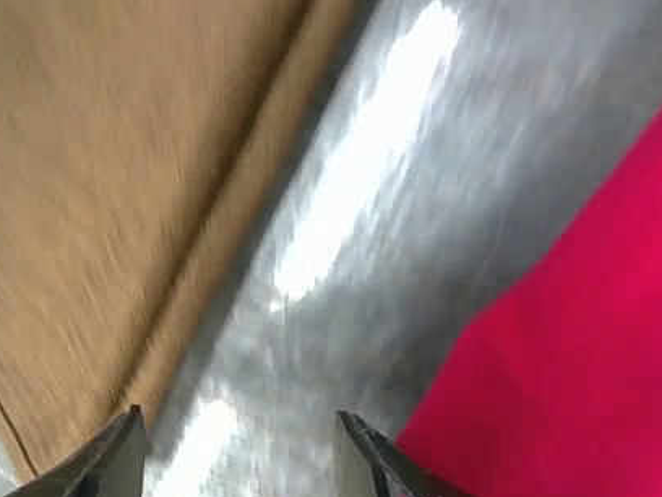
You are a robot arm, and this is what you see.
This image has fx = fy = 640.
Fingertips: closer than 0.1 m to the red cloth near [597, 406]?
Yes.
